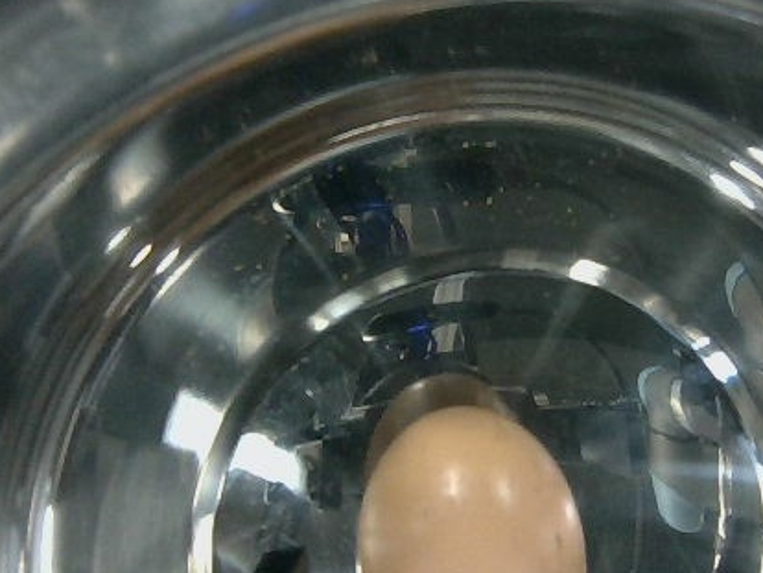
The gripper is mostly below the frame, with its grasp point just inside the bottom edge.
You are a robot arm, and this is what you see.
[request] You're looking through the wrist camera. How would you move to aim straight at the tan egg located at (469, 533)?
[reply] Left 0.017 metres and up 0.011 metres.
